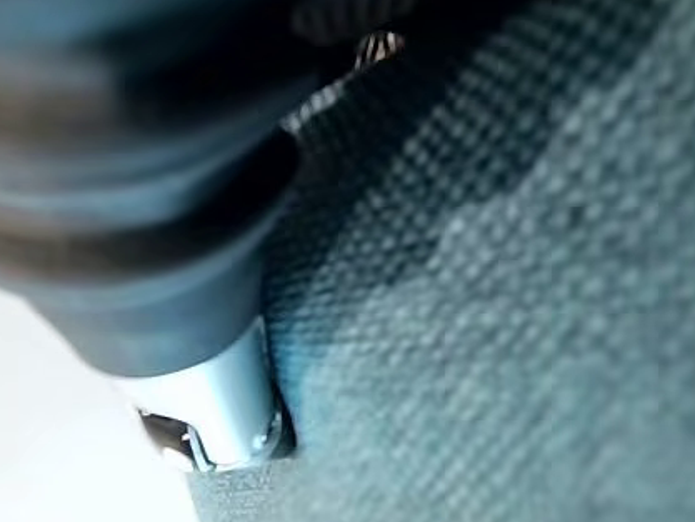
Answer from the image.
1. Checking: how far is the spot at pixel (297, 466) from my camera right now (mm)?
The depth at the spot at pixel (297, 466) is 85 mm.
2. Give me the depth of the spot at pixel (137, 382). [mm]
The distance between the lens and the spot at pixel (137, 382) is 67 mm.
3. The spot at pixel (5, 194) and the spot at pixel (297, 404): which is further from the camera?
Checking the spot at pixel (5, 194) against the spot at pixel (297, 404), the farther from the camera turns out to be the spot at pixel (297, 404).
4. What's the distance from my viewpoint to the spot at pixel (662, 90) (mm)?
The distance between the camera and the spot at pixel (662, 90) comes out to 47 mm.
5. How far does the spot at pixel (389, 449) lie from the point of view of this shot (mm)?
In camera coordinates, the spot at pixel (389, 449) has a depth of 70 mm.
